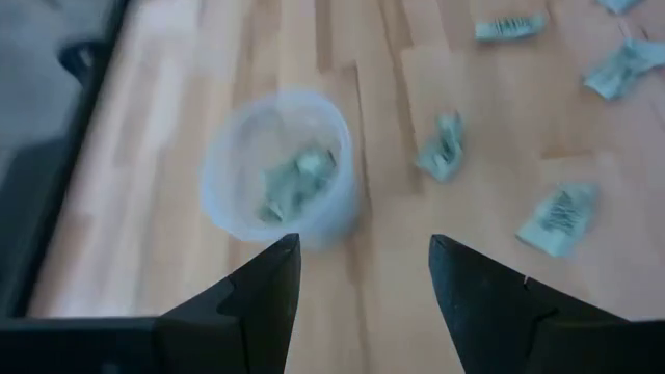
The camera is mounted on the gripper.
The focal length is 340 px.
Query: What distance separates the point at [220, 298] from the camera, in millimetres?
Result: It's roughly 64 millimetres from the lens.
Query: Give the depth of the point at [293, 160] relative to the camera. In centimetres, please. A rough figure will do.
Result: Its depth is about 25 centimetres.
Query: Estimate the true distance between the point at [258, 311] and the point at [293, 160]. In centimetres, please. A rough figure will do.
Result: Close to 20 centimetres.
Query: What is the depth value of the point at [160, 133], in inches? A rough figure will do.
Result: That's 15 inches.
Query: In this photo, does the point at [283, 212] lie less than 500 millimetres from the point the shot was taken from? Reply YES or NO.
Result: YES.
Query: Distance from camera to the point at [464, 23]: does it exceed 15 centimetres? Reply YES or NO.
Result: YES.
